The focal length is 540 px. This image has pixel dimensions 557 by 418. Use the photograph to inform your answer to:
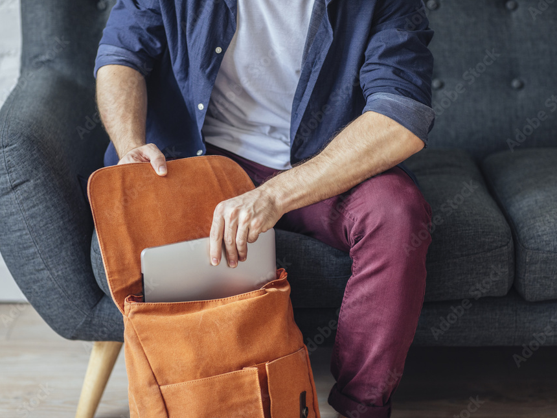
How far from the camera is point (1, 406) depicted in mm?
1184

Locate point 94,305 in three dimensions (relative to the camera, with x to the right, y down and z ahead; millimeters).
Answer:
(-356, 187, 1053)

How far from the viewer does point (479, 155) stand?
5.18ft

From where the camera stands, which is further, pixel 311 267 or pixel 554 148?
pixel 554 148

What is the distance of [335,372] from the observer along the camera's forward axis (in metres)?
0.98

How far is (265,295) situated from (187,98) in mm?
535

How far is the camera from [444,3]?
1.53m

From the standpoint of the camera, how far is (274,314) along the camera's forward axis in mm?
816

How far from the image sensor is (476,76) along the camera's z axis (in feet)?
5.07

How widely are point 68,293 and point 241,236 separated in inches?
16.7

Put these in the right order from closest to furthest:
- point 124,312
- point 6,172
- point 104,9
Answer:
point 124,312
point 6,172
point 104,9

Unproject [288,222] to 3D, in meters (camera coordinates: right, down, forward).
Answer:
(0.02, 0.03, 1.09)

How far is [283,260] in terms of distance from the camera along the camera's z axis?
99 centimetres

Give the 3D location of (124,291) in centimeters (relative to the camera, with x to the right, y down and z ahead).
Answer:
(-23, 13, 82)

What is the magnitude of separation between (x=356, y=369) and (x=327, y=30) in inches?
24.9

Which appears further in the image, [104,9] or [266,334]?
[104,9]

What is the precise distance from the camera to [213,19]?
3.49ft

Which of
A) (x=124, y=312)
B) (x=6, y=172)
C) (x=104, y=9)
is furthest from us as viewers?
(x=104, y=9)

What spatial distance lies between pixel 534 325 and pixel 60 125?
1036 millimetres

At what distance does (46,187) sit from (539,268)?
3.04ft

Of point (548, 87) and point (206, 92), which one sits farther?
point (548, 87)

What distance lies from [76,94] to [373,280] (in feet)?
2.79

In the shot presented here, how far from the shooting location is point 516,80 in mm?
1543
